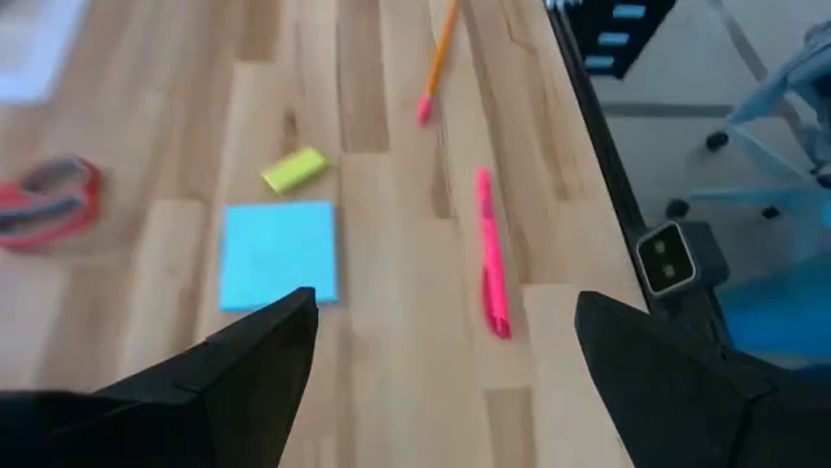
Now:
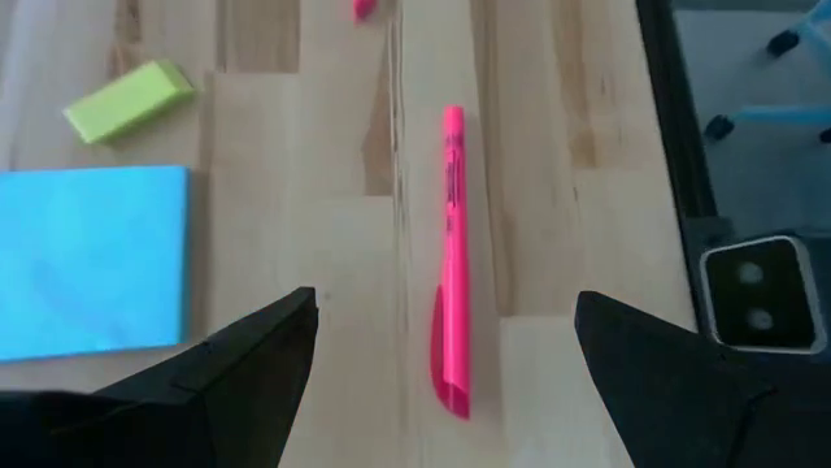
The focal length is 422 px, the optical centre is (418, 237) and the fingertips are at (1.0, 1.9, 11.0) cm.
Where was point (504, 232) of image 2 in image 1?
[517, 235]
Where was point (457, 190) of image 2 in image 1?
[489, 212]
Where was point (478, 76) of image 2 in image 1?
[494, 151]
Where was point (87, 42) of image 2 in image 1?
[268, 136]
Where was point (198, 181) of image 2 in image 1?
[338, 212]
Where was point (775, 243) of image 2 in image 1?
[669, 227]
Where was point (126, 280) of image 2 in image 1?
[303, 263]
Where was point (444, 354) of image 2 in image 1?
[492, 300]
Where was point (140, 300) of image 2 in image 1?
[312, 274]
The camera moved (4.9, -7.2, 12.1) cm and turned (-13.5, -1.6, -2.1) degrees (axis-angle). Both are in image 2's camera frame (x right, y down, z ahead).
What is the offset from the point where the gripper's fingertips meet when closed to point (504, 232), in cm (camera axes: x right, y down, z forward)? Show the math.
Match in image 1: (517, 235)
Lens distortion: small
Corrected for the turn = (517, 235) rotated by (13.5, 1.6, 2.1) degrees = (534, 137)
Shift in y = 137 - 232 = -95 px
Pixels from centre = 137 - 237 = -100 px
Depth = (focal length * move down - pixels from centre * move ahead) / shift = (422 * (-7.2) - (-100) * 12.1) / (-95) = (-3038.4 - (-1210)) / (-95) = -1828.4 / (-95) = 19.2 cm
Right of the camera = (x - centre x) * depth / focal length = (504 - 418) * 19.2 / 422 = 3.9 cm
Down from the camera = (y - centre y) * depth / focal length = (232 - 237) * 19.2 / 422 = -0.2 cm
From the fingertips = (right, down, depth) - fingertips = (3.9, -0.2, 19.2) - (1.0, 1.9, 11.0) = (2.9, -2.1, 8.2) cm
Between the fingers? no
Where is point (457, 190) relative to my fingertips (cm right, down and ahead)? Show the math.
Match in image 1: (489, 212)
Lens distortion: small
Corrected for the turn = (489, 212) rotated by (13.5, 1.6, 2.1) degrees = (507, 112)
Shift in y = 112 - 190 = -78 px
Pixels from centre = 112 - 237 = -125 px
Depth = (focal length * move down - pixels from centre * move ahead) / shift = (422 * (-7.2) - (-125) * 12.1) / (-78) = (-3038.4 - (-1512.5)) / (-78) = -1525.9 / (-78) = 19.6 cm
Right of the camera = (x - centre x) * depth / focal length = (457 - 418) * 19.6 / 422 = 1.8 cm
Down from the camera = (y - centre y) * depth / focal length = (190 - 237) * 19.6 / 422 = -2.2 cm
From the fingertips = (right, down, depth) - fingertips = (1.8, -2.2, 19.6) - (1.0, 1.9, 11.0) = (0.8, -4.1, 8.6) cm
Between the fingers? no
